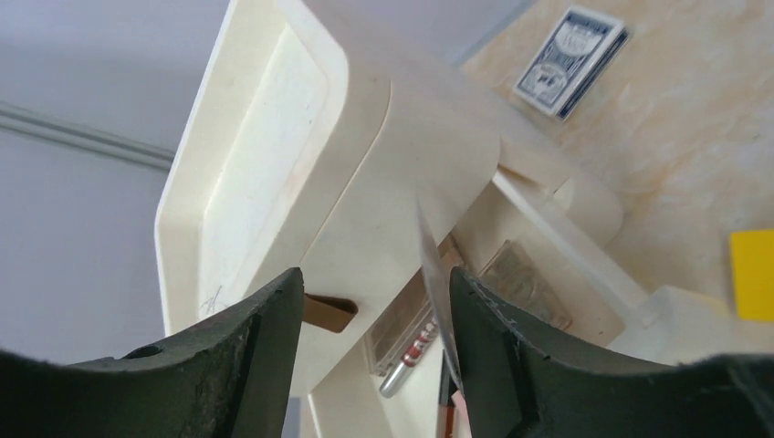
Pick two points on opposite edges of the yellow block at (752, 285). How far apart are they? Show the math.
Actual size ≈ 4.9 cm
Edge pixels: (752, 231), (752, 319)
Size in the image = 319 - 231 = 88 px
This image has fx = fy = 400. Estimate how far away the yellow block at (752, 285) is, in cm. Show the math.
Depth = focal length × actual size / size in the image = 400 × 4.9 / 88 = 22.3 cm
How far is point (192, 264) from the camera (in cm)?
35.1
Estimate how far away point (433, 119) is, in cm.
18.4
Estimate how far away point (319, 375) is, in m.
0.301
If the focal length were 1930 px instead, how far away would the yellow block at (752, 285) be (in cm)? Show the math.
Depth = focal length × actual size / size in the image = 1930 × 4.9 / 88 = 107.5 cm
